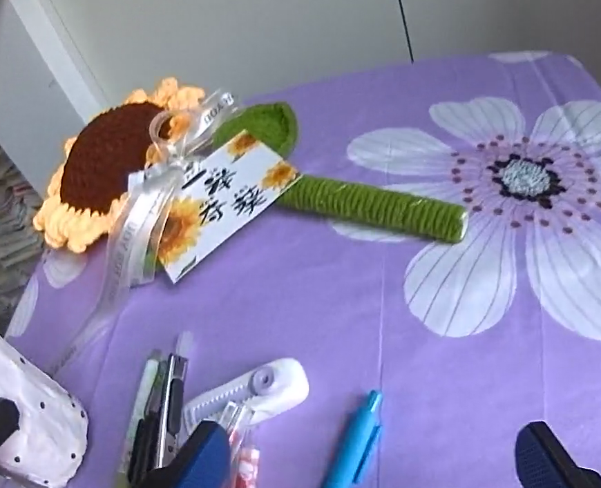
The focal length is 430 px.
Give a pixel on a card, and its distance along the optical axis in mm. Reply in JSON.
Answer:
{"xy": [224, 205], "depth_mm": 289}

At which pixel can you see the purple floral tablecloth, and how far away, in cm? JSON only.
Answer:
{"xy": [513, 391], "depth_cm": 16.6}

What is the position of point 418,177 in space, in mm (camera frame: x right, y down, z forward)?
(79, -47, 282)

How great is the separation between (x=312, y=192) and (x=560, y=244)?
0.154 meters

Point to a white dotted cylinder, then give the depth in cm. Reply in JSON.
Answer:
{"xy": [23, 425], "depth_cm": 17.2}

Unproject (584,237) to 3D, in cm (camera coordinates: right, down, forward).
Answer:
(16.0, -0.9, 20.6)

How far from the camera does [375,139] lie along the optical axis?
332 mm

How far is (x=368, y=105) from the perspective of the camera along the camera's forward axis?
0.372m

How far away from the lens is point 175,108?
39.3 centimetres

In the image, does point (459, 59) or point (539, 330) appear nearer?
point (539, 330)

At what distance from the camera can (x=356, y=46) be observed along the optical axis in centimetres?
60.3

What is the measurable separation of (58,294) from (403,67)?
0.404 metres

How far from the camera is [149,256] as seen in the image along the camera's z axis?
0.933 ft

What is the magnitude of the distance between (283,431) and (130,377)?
12.0cm

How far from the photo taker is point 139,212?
0.911 ft

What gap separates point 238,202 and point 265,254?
4.0 centimetres

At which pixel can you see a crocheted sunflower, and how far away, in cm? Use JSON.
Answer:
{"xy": [112, 170], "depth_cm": 34.4}

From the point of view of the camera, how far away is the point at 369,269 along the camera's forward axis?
244 millimetres

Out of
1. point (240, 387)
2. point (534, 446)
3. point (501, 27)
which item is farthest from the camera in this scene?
point (501, 27)

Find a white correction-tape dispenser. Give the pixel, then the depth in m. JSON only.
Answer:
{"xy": [264, 383], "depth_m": 0.196}

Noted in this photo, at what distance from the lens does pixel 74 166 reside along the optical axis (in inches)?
13.98
